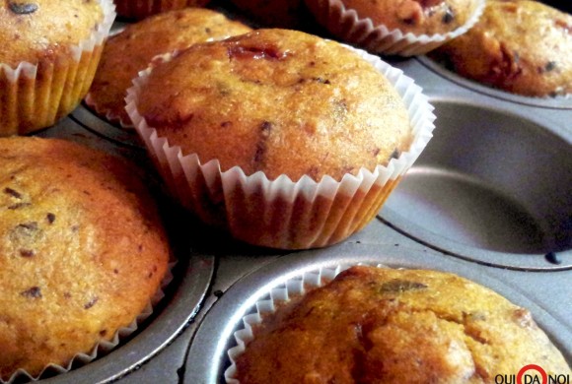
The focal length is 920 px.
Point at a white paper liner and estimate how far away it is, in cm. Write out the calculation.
Location: (282, 194)
Endpoints: (173, 191), (406, 170)
Size in the image = √((406 − 173)² + (191 − 170)²) = 234 px
Physical size ≈ 5.5 cm
Depth = focal length × physical size / size in the image = 920 × 5.5 / 234 = 21.6 cm
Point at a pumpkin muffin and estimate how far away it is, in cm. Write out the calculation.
Location: (278, 133)
Endpoints: (127, 109), (417, 151)
Size in the image = √((417 − 127)² + (151 − 109)²) = 293 px
Physical size ≈ 6.8 cm
Depth = focal length × physical size / size in the image = 920 × 6.8 / 293 = 21.4 cm
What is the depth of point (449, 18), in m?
0.28
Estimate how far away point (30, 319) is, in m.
0.19
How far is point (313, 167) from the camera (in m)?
0.21
